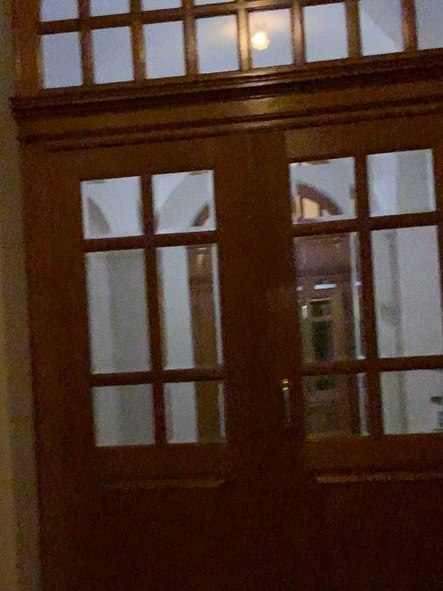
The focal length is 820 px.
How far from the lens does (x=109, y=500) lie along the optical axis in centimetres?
405

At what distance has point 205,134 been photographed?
4.15 meters

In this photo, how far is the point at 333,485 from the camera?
4.00 m

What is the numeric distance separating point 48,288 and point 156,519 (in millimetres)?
1287

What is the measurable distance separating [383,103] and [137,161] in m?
1.24

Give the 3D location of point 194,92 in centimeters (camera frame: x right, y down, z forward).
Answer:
(-14, -101, 416)

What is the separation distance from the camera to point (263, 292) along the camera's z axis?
408cm

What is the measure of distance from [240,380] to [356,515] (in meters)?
0.86

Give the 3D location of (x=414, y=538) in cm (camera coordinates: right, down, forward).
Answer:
(93, 117, 394)

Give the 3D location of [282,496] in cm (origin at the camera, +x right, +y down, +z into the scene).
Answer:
(30, 99, 399)

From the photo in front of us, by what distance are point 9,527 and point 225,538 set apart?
105cm

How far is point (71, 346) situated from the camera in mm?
4117

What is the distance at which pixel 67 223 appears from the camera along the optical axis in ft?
13.7

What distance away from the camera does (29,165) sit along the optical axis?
4.18 metres

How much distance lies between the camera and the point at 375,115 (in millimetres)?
4114

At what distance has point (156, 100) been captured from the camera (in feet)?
13.7
